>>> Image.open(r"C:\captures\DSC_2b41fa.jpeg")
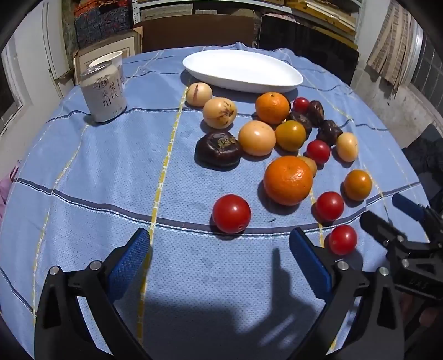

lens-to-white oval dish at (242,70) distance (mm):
330
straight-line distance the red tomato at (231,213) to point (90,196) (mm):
150
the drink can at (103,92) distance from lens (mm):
174
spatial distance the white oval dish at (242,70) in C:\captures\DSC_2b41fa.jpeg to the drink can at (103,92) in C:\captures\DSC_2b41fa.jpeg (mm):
297
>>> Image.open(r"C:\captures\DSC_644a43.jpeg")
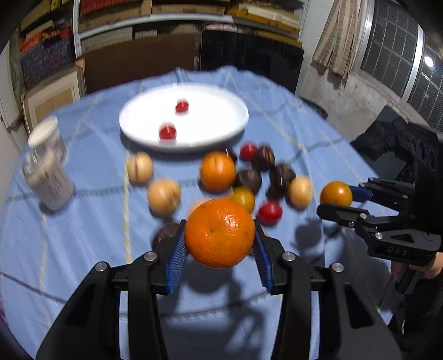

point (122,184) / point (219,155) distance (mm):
145
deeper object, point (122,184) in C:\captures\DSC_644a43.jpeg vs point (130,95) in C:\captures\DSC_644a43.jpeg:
point (130,95) in C:\captures\DSC_644a43.jpeg
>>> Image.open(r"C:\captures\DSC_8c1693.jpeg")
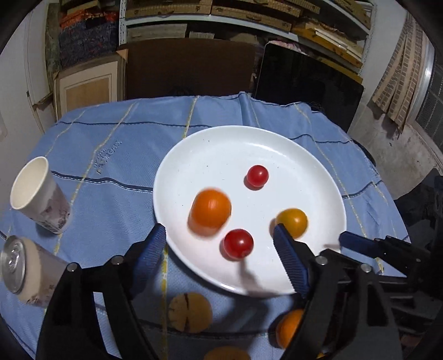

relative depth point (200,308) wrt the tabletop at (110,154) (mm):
-134
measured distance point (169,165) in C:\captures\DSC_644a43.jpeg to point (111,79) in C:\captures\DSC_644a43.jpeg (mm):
1169
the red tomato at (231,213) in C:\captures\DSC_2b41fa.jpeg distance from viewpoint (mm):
121
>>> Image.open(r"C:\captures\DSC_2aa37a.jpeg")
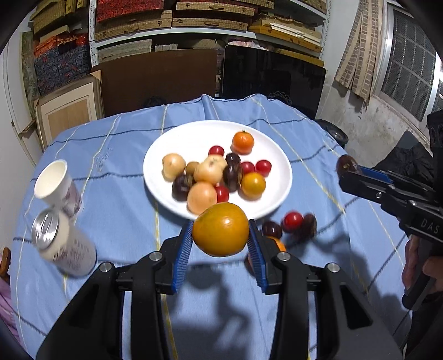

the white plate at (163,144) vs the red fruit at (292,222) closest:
red fruit
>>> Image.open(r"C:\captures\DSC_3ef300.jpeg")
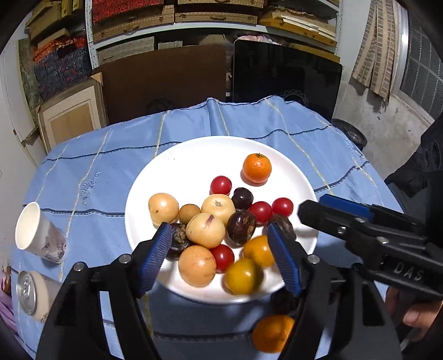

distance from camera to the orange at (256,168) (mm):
241
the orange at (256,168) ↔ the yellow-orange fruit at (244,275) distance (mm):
151
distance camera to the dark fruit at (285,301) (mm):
135
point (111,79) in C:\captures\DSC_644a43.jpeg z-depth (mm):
872
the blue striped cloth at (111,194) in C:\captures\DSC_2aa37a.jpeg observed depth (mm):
252
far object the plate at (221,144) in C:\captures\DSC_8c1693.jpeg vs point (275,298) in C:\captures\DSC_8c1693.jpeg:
plate at (221,144) in C:\captures\DSC_8c1693.jpeg
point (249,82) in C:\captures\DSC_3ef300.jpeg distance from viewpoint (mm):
972
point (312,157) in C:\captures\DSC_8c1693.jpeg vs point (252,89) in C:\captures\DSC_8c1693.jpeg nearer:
point (312,157) in C:\captures\DSC_8c1693.jpeg
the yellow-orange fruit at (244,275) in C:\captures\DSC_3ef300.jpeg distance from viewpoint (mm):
136
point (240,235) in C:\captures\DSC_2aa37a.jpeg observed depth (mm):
97
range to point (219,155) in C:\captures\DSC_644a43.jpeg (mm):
216
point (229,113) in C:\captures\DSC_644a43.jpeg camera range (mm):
351
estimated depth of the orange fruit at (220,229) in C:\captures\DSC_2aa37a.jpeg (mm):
96
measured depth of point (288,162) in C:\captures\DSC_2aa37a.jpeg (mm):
293
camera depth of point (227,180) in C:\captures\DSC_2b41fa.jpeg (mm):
167
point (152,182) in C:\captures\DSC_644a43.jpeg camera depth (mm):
227
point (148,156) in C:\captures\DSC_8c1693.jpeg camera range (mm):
255
